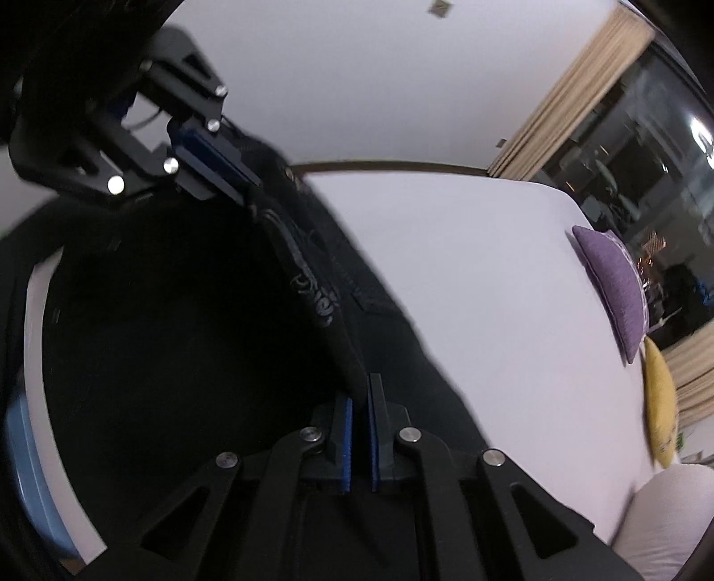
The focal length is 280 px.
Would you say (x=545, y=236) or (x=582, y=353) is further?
(x=545, y=236)

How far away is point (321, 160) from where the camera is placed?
4.068ft

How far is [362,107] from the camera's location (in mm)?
1019

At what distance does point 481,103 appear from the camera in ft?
3.814

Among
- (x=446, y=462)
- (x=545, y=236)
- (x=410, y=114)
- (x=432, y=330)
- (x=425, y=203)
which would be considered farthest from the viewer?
(x=410, y=114)

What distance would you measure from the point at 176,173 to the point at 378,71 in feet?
3.991

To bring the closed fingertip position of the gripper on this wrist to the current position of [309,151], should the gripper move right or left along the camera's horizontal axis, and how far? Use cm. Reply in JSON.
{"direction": "left", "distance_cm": 23.4}

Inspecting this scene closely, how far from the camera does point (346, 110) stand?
3.298ft

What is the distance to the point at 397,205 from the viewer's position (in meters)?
0.356

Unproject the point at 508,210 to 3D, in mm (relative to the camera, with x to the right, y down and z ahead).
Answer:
(324, -210, 503)

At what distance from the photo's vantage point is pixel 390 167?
1.448m

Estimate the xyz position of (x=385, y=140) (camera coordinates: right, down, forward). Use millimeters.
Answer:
(143, -891, 1265)

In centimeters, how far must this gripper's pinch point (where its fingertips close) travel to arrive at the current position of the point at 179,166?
14.0

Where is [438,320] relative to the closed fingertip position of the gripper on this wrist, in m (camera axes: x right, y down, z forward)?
(0.085, -0.023, 0.160)

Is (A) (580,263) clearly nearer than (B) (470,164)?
Yes

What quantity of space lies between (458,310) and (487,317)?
4.9 centimetres

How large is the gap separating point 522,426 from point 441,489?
30.0 cm

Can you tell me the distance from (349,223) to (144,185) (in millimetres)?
236

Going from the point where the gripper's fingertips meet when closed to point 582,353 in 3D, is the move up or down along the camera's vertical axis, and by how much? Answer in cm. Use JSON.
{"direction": "down", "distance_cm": 4.9}

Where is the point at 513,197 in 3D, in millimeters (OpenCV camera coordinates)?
(377, -270, 555)

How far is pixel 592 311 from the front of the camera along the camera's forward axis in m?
0.491

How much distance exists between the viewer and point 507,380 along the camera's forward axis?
11.38 inches

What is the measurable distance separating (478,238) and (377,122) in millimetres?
1092

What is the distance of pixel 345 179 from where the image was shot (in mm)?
344

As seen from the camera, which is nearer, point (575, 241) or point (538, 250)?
point (538, 250)

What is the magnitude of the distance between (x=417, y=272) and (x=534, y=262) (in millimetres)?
305

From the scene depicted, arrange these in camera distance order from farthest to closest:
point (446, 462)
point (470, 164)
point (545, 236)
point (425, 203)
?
point (470, 164) > point (545, 236) > point (425, 203) > point (446, 462)
